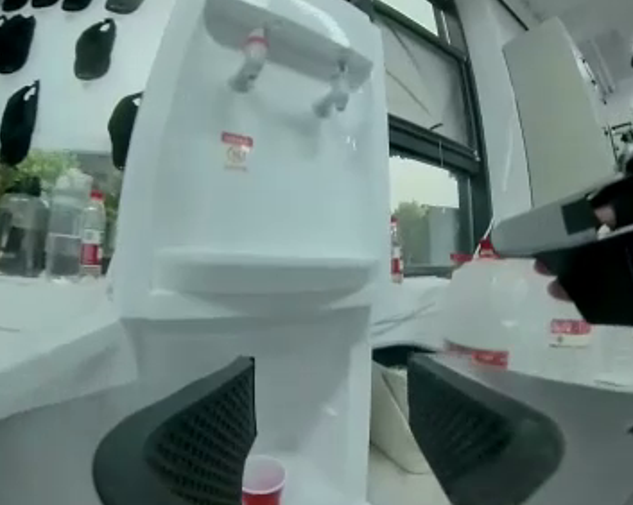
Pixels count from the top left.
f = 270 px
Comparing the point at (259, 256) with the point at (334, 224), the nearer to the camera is the point at (259, 256).
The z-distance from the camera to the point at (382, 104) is 13.8 in.
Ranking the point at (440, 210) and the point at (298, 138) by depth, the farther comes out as the point at (440, 210).
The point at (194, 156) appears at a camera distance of 9.7 in.
